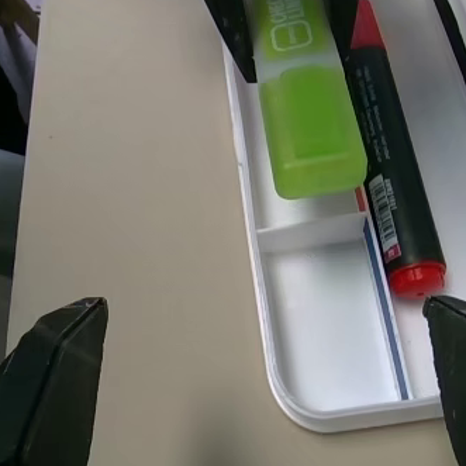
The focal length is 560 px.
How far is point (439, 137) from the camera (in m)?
0.19
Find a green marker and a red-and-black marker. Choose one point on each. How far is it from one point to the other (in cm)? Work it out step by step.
Green marker: pixel (318, 158), depth ≈ 15.1 cm
Red-and-black marker: pixel (396, 194), depth ≈ 17.3 cm
Gap across the image ≈ 2.9 cm
Depth gap = 17.3 − 15.1 = 2.2 cm
Total distance = √(gap across the image² + depth gap²) = √(2.9² + 2.2²) = 3.6 cm
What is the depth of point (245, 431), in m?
0.17
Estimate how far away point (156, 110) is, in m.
0.22
